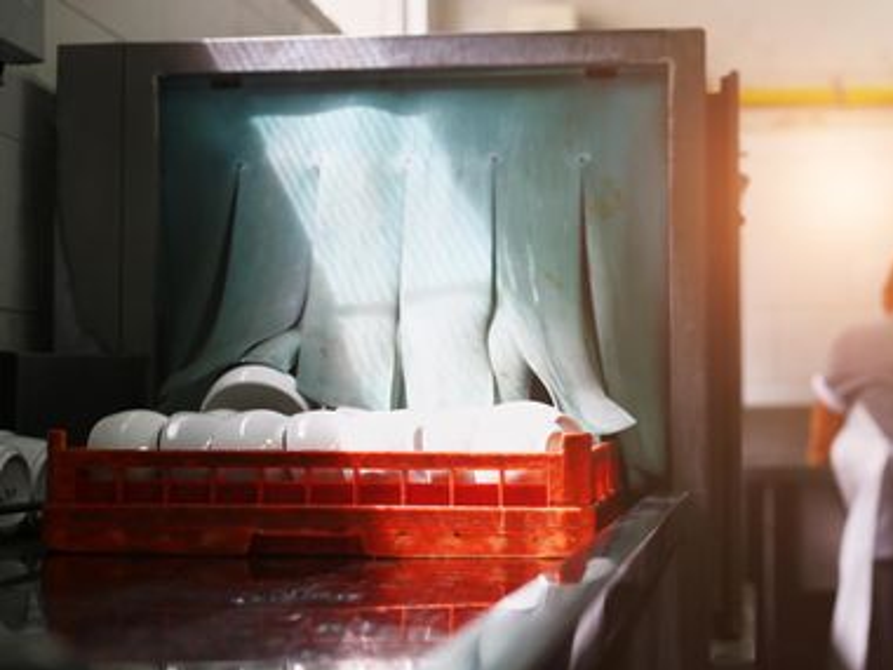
Prompt: Farther one, the red plastic dish crate near (330, 501) or the black machine frame near (692, 229)?
Response: The black machine frame

Prompt: Report the depth value at the spot at pixel (407, 436).
Response: 158 cm

Prompt: Which has more distance from the camera: the spot at pixel (769, 492) or the spot at pixel (57, 367)?
Response: The spot at pixel (769, 492)

Prompt: distance camera the spot at pixel (482, 546)
Response: 153 cm

